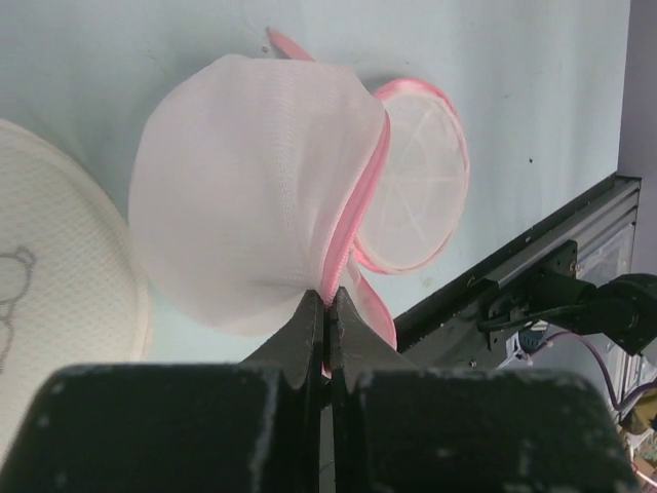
Prompt: How far is point (211, 470) from where the picture was taken? Answer in millimeters. A rough figure will do. Tell me briefly.
Response: Looking through the camera, point (211, 470) is about 30 millimeters away.

Prompt: Who's closer to the camera, point (324, 265) or point (229, 30)? Answer in a sentence.
Response: Between point (324, 265) and point (229, 30), the one more in the foreground is point (324, 265).

Prompt: Depth estimate for point (33, 346), please. Answer in millimeters. A rough figure will do. Tell me briefly.
Response: Point (33, 346) has a depth from the camera of 179 millimeters.

Prompt: Estimate the true distance between point (98, 263) and point (229, 30). Answer in millimeters. A rough figure will do. Answer in a sentence.
Response: In the real scene, point (98, 263) and point (229, 30) are separated by 154 millimeters, point to point.

Prompt: How far is point (51, 357) from me, looking through this camera? Answer in millimeters. A rough figure will do. Answer in a sentence.
Response: The distance from the camera to point (51, 357) comes out to 185 millimeters.

Prompt: So how far away from us is point (489, 252) in this picture? Answer in millimeters. A rough figure will do. Tell me briefly.
Response: Point (489, 252) lies at roughly 450 millimeters from the camera.

Prompt: Report the depth value at point (98, 263). Answer in millimeters. A rough figure will do. Answer in a sentence.
Response: Seen from the camera, point (98, 263) lies at a depth of 206 millimeters.

Prompt: dist point (489, 252) to point (33, 346)? Answer in millimeters. A rough figure will do. Tell me briefly.
Response: The straight-line distance between point (489, 252) and point (33, 346) is 414 millimeters.

